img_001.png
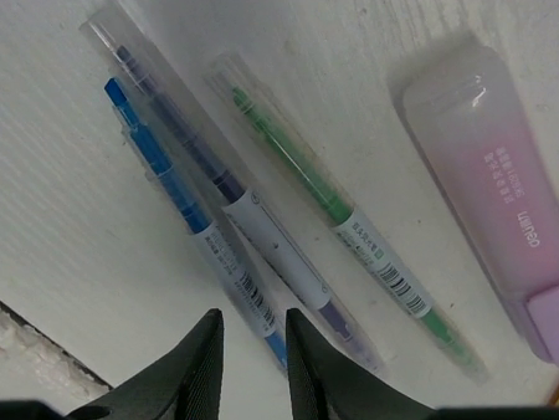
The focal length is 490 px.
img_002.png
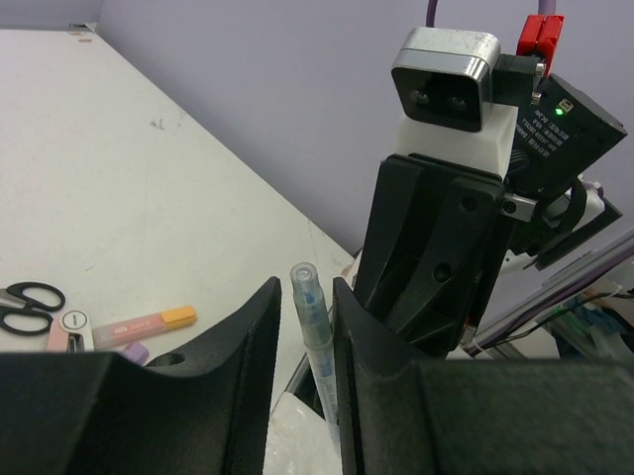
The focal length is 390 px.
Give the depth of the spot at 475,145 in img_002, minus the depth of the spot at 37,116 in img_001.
0.059 meters
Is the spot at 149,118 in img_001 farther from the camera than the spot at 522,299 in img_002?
No
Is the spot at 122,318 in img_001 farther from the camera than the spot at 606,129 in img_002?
No
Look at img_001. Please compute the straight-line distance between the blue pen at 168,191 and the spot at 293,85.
0.043 meters
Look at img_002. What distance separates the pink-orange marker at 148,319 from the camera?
0.433 meters
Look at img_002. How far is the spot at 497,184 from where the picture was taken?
0.172 meters
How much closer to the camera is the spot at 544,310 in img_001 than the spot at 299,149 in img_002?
0.622 meters
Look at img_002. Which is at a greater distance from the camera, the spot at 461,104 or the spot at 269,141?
The spot at 269,141
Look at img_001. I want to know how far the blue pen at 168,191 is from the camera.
0.131 meters
